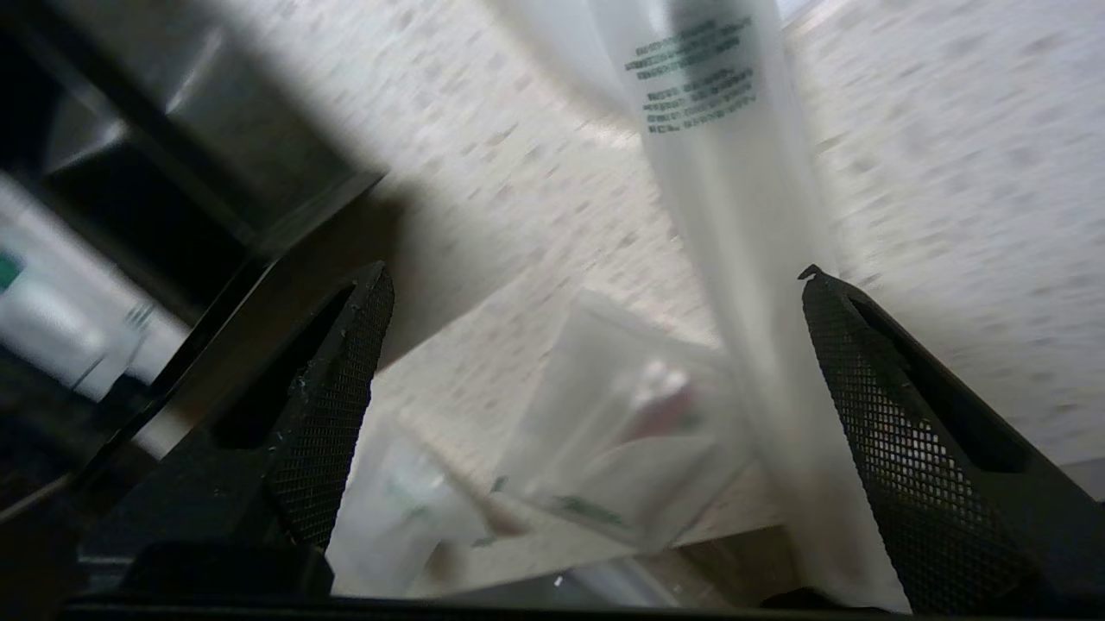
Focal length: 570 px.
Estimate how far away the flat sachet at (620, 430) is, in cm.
18.4
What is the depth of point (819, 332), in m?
0.120
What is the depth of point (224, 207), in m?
0.186
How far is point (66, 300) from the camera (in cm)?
24.0
